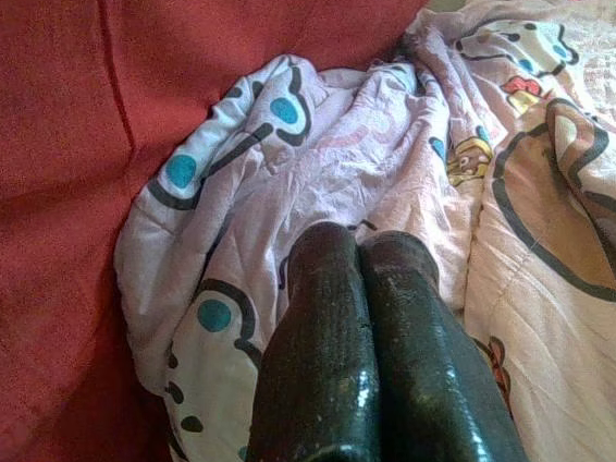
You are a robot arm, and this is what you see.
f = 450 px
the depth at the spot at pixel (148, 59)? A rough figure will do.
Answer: 23 cm.
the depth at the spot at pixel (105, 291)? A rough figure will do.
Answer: 35 cm.
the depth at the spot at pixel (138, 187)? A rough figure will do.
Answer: 32 cm.
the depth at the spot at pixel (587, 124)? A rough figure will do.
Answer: 36 cm.
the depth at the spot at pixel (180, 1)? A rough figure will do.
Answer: 23 cm.
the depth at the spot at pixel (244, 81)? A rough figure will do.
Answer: 38 cm.
